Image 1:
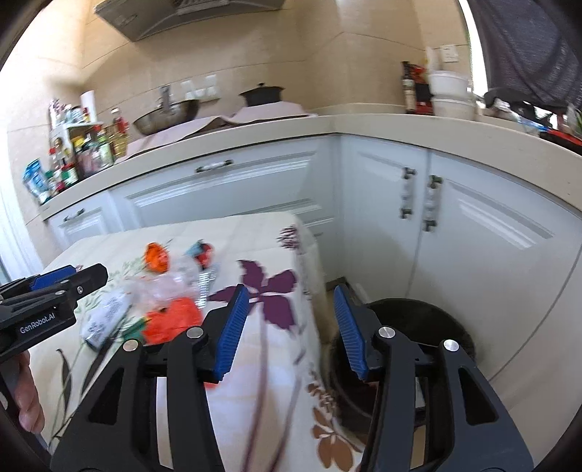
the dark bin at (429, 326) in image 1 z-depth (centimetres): 37.7
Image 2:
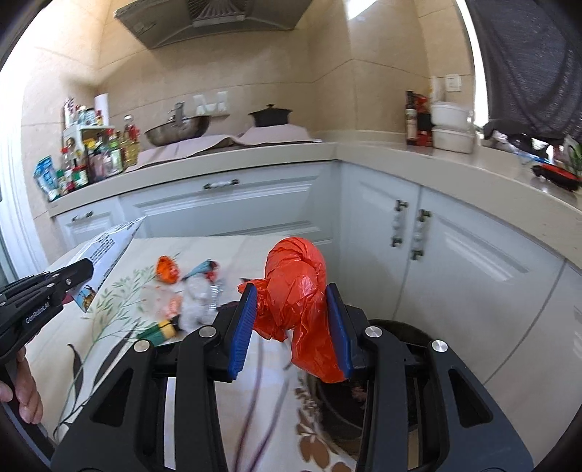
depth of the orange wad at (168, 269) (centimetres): 33.3
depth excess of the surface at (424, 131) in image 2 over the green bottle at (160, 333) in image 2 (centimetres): 51.8
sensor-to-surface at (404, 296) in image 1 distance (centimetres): 55.4
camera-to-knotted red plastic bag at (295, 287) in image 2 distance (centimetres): 11.1
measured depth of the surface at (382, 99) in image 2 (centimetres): 75.7
